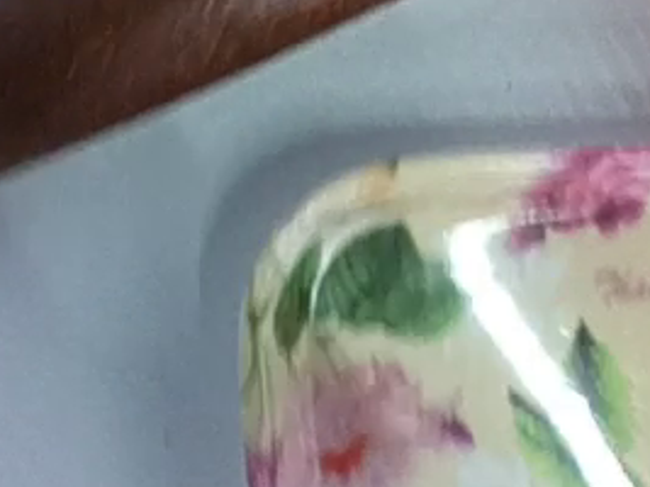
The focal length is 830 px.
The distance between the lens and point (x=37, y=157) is 10.5 cm.
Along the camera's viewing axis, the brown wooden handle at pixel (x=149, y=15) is 9.8 cm out.
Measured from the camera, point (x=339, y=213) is 12.2 cm away.
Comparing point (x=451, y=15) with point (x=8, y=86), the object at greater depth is point (x=451, y=15).
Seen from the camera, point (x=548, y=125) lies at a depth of 12.6 cm.
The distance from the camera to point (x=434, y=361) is 12.8 cm.
